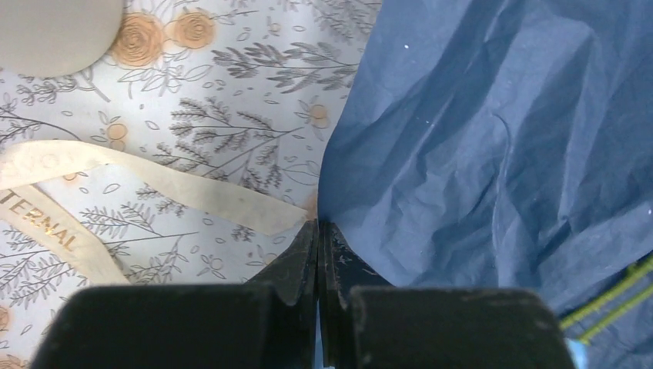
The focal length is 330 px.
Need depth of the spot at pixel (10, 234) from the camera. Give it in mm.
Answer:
~218 millimeters.
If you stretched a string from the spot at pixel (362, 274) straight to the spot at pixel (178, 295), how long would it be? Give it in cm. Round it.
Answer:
~6 centimeters.
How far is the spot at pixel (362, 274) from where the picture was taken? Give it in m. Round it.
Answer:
~0.08 meters.
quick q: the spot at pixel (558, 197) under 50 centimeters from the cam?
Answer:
Yes.
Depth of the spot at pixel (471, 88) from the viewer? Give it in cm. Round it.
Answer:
~22 centimeters.
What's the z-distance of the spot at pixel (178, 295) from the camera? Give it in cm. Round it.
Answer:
~3 centimeters.
